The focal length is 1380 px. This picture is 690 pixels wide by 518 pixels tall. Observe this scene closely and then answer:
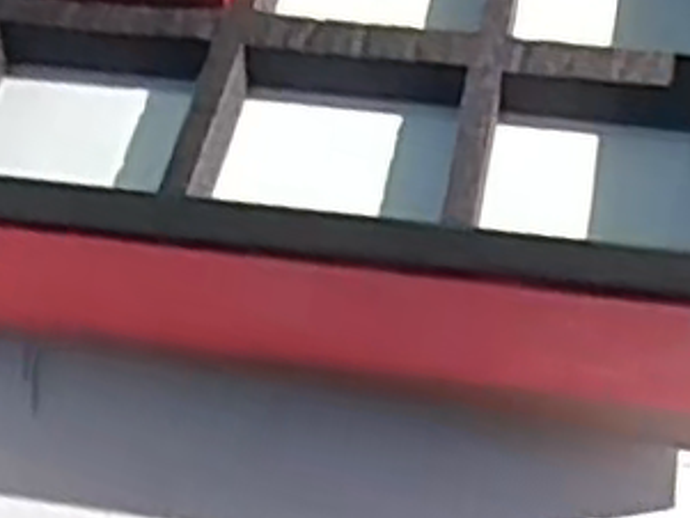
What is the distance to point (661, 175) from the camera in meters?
0.58

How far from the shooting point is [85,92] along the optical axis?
609 mm

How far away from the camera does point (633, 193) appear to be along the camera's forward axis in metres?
0.58

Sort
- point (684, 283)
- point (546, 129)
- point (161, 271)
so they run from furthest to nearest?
point (546, 129) → point (161, 271) → point (684, 283)

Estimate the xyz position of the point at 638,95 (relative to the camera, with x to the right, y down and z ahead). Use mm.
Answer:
(121, -67, 561)

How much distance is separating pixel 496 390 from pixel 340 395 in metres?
0.07

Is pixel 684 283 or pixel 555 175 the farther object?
pixel 555 175

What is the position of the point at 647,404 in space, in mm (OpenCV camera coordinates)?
(113, 54, 510)

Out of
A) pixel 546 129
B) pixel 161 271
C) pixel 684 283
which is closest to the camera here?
pixel 684 283

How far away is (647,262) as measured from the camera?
45.5 centimetres

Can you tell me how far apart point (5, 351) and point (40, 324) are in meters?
0.04

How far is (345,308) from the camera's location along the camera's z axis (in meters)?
0.50

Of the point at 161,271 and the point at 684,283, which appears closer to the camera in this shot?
the point at 684,283

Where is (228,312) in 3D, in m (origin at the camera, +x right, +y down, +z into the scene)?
(-0.044, 0.020, 0.519)

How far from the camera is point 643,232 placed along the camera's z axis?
58.7 centimetres

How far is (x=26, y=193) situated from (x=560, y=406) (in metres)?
0.21

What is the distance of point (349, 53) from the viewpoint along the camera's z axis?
1.883ft

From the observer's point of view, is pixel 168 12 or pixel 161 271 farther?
pixel 168 12

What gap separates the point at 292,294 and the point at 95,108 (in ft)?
0.53

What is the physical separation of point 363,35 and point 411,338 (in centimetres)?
14.2

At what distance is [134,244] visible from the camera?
49.9 centimetres

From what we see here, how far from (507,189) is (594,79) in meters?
0.06

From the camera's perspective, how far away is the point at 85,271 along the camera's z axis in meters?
0.52
